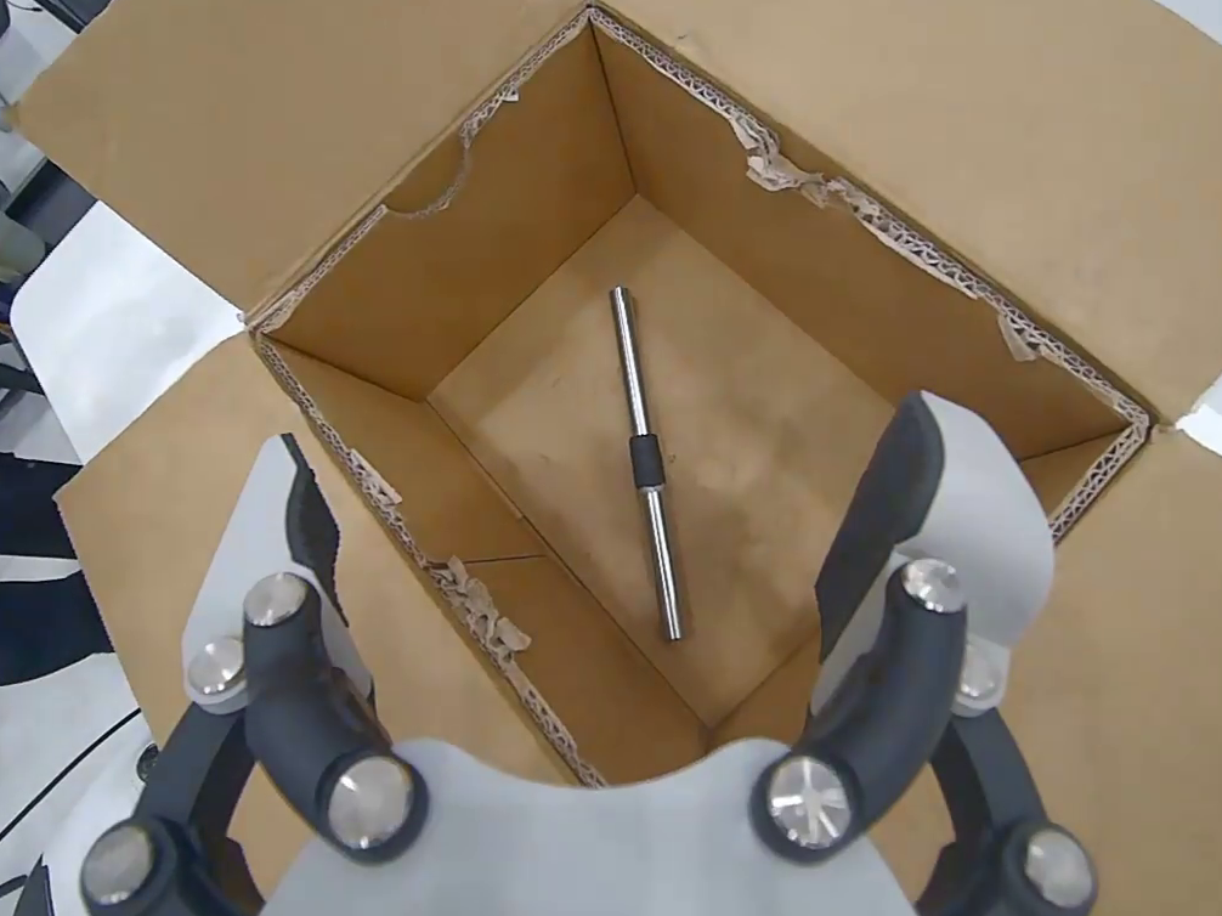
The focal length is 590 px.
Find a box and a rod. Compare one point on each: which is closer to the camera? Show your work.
Box: pixel (870, 146), depth ≈ 23.8 cm
Rod: pixel (649, 470), depth ≈ 36.6 cm
Depths: 23.8 < 36.6
Answer: box
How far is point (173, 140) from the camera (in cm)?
24.2
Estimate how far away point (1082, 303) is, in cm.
20.9
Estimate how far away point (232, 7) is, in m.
0.23
